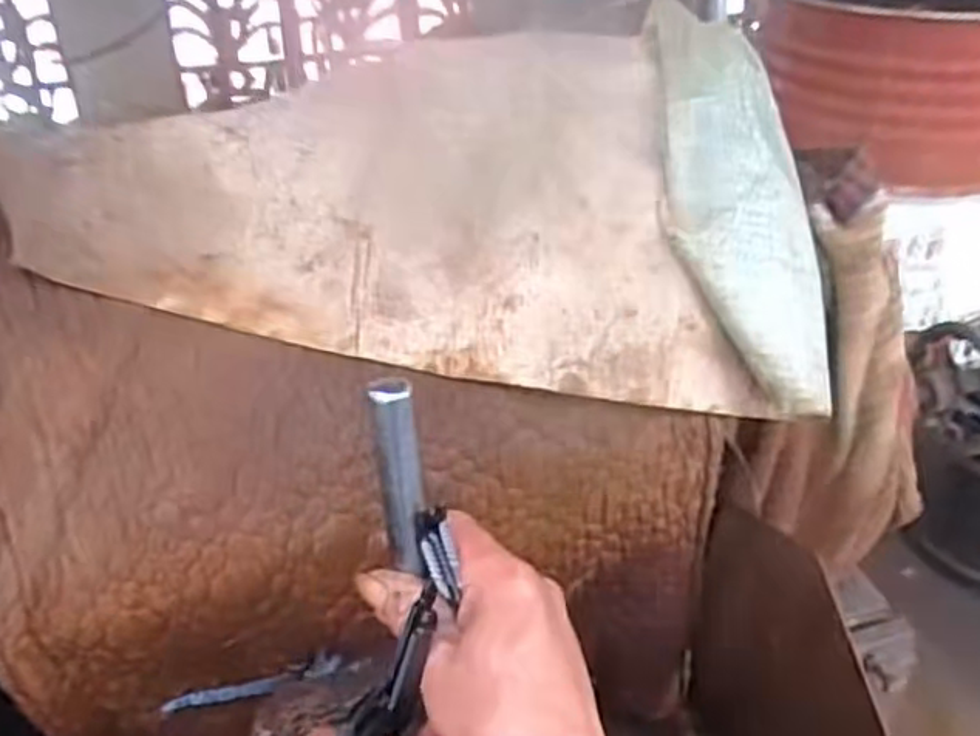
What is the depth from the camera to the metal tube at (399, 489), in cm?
38.1
